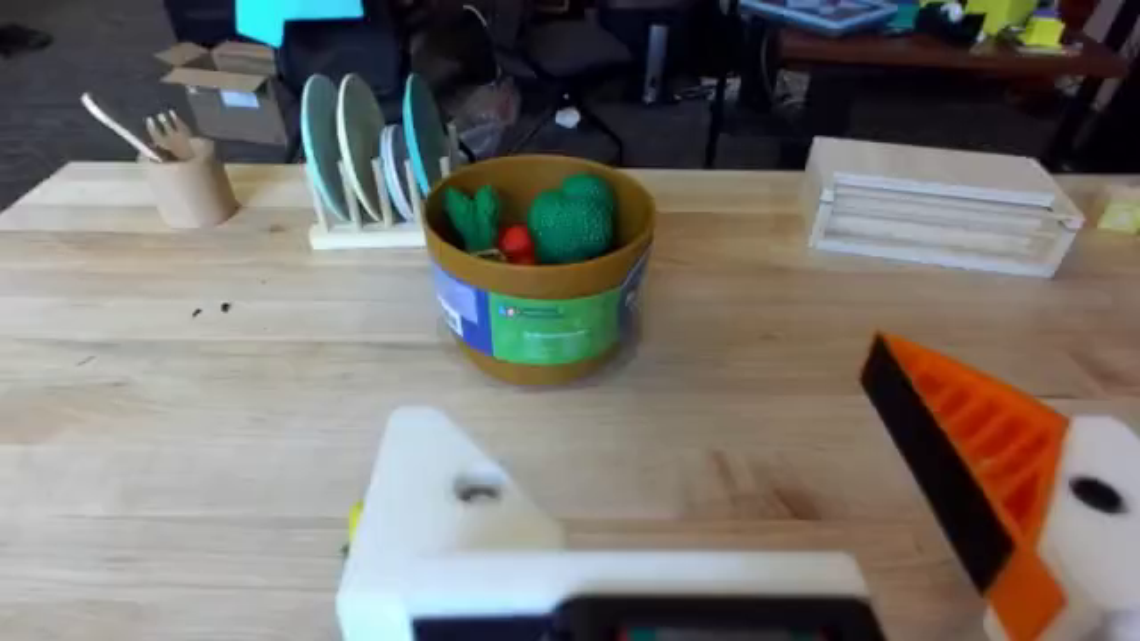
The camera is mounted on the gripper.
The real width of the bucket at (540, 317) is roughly 12 cm.
